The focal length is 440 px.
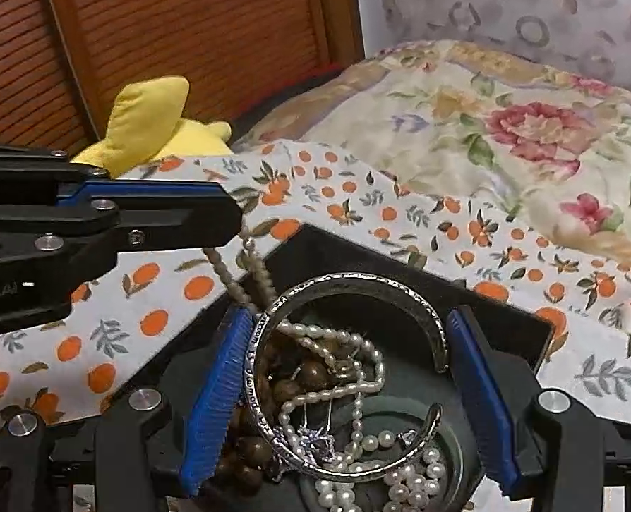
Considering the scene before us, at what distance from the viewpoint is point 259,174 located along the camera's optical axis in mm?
525

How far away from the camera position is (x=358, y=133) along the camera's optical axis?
877mm

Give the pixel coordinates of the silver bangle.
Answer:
(345, 290)

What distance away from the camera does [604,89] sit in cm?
92.1

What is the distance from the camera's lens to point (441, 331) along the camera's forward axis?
4.74 inches

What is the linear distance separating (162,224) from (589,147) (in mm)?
921

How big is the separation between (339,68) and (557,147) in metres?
0.695

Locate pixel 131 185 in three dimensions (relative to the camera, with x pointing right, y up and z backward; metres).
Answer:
(-0.060, 0.022, -0.131)

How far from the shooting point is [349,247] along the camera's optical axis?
0.199 meters

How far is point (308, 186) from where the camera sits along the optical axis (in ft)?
2.006

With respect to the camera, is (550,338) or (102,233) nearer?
(102,233)

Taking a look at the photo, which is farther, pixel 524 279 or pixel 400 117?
pixel 400 117

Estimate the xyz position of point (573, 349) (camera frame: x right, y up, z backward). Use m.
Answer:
(0.131, -0.052, -0.193)

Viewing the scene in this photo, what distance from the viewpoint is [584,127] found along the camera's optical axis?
2.708 feet

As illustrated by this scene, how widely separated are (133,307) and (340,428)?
164 mm

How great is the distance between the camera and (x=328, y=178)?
636mm

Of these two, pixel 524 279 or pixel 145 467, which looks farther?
pixel 524 279

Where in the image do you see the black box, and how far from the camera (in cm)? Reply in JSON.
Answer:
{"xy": [500, 318], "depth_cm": 15.8}

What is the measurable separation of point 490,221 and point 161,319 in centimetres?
52.6
